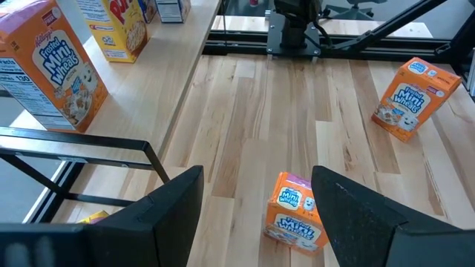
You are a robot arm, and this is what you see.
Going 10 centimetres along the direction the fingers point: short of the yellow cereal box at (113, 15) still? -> Yes.
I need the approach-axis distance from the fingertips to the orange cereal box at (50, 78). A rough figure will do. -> 13 centimetres.
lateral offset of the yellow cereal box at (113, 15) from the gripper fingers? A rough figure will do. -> 17 centimetres to the left.
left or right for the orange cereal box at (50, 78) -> Left.
